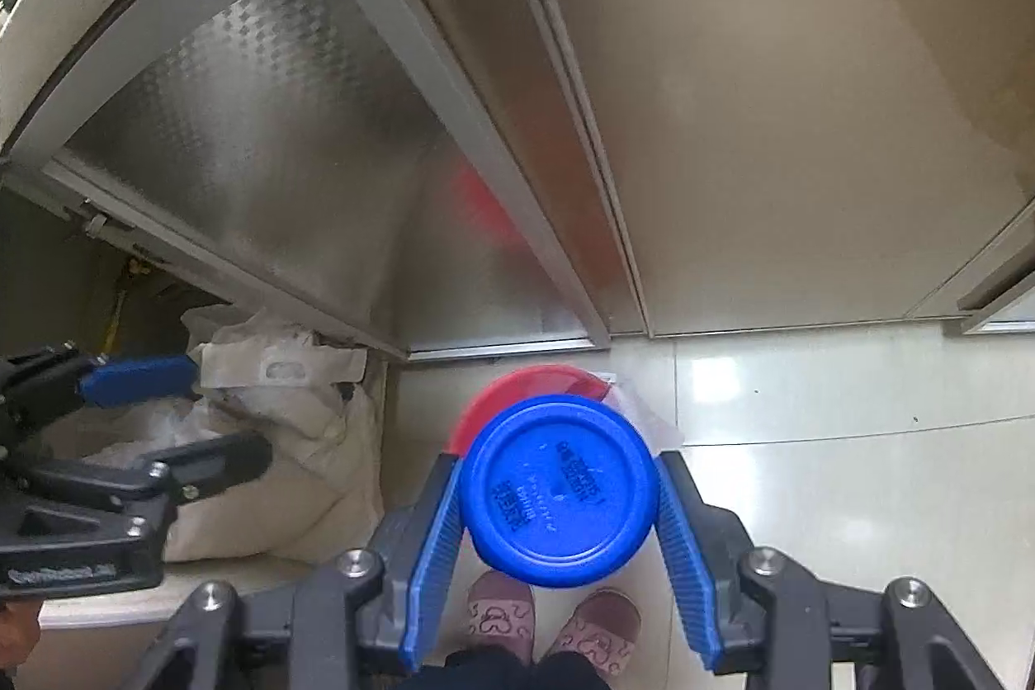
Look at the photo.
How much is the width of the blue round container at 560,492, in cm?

It measures about 4.3 cm.

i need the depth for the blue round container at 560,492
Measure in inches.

I'd estimate 4.1 in.

